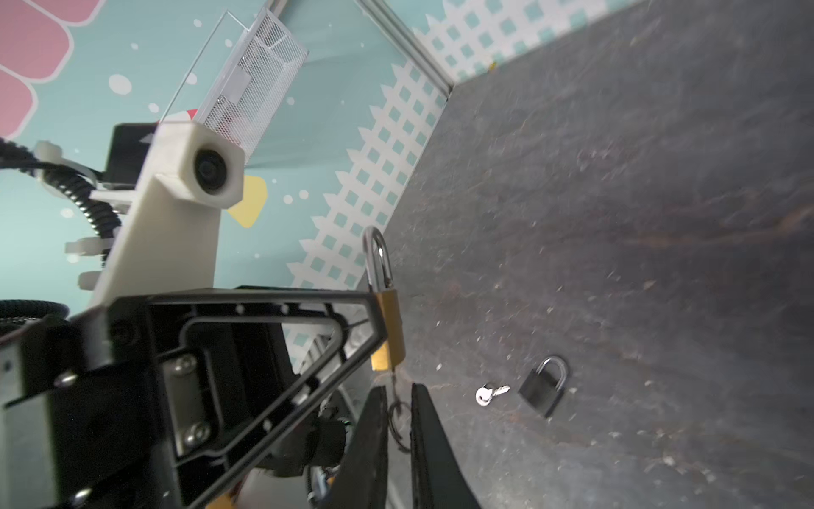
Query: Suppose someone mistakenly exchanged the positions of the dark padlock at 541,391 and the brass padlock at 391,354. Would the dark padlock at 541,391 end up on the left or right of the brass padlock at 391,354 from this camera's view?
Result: left
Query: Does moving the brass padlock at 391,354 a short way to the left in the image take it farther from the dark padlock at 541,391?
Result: yes
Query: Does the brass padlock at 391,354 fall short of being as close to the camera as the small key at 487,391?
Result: no
